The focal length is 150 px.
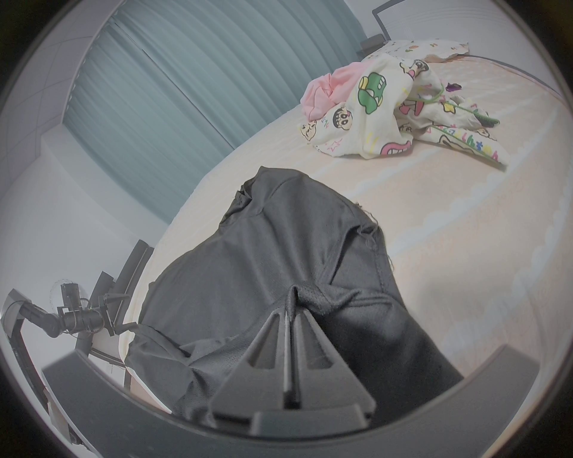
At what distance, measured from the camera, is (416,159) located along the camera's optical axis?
13.1 cm

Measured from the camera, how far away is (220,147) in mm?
1417

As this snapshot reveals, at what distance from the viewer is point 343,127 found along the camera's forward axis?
0.607ft

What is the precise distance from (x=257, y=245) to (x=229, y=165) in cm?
75.9

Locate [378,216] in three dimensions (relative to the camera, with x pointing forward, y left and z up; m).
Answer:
(0.125, -0.082, 0.011)

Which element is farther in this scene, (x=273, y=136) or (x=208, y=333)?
(x=273, y=136)

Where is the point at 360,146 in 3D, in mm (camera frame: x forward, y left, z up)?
(162, -89, 100)

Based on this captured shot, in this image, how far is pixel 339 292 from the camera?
0.325ft

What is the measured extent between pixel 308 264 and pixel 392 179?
12.3cm

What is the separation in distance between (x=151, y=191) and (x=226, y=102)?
1.58m

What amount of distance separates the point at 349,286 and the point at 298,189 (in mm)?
135

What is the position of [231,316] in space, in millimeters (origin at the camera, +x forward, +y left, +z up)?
(142, 57, -90)

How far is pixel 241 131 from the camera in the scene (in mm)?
1324

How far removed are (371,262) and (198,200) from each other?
2.581ft

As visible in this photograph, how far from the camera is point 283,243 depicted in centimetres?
16.1

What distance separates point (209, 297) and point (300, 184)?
193 millimetres

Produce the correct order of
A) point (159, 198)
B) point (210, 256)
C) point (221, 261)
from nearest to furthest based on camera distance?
point (221, 261) → point (210, 256) → point (159, 198)

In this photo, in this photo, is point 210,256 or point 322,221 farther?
point 210,256

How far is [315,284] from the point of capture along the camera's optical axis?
112 millimetres

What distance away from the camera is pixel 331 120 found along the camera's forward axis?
7.76 inches

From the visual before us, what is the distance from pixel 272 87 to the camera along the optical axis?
3.481ft

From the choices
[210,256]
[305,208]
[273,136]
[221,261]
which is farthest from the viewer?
[273,136]

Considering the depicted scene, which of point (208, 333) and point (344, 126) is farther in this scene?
point (344, 126)
